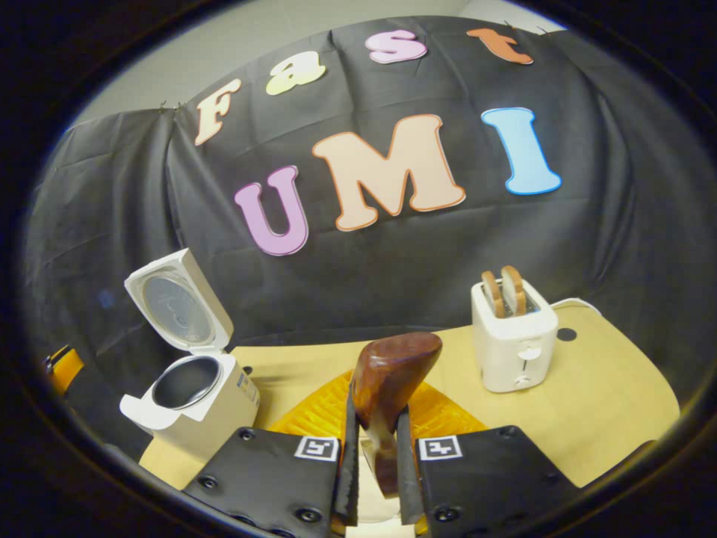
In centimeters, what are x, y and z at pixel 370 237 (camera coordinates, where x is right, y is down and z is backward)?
(3.4, -10.1, -66.7)

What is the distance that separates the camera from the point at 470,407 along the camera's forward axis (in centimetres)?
32.2

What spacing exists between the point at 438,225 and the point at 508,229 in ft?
0.648

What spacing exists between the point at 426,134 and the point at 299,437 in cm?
71.2

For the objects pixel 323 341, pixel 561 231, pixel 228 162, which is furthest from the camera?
pixel 323 341

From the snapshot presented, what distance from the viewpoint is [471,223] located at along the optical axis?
1.893 ft

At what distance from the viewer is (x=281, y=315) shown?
798 millimetres

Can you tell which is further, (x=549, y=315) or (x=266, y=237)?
(x=266, y=237)

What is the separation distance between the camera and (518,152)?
0.472 m

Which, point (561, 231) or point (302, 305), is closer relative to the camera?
point (561, 231)

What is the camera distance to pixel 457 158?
0.539m

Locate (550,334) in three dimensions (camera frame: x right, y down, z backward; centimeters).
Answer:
(28.7, 11.1, -26.1)

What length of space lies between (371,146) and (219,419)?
0.791 metres

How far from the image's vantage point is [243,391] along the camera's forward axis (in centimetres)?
37.2

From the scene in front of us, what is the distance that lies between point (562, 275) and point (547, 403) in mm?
444

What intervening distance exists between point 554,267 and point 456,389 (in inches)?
18.76

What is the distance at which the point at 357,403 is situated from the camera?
90 millimetres

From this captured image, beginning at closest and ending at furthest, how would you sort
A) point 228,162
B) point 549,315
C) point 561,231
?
point 549,315 → point 561,231 → point 228,162

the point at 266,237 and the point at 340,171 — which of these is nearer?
the point at 340,171

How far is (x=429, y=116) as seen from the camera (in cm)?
52.2

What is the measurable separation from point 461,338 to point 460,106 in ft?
2.412

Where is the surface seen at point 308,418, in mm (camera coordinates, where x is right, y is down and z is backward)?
(-24, 74, -84)

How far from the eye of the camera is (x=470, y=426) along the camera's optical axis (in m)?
0.072
